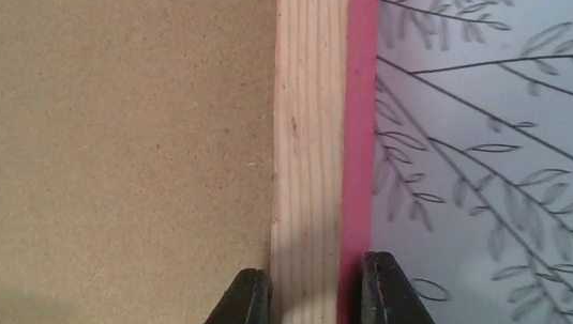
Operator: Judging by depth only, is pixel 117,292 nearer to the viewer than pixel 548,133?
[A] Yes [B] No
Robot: B
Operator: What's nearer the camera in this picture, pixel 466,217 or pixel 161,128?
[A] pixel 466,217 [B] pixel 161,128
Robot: A
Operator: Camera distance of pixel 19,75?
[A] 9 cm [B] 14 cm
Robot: B
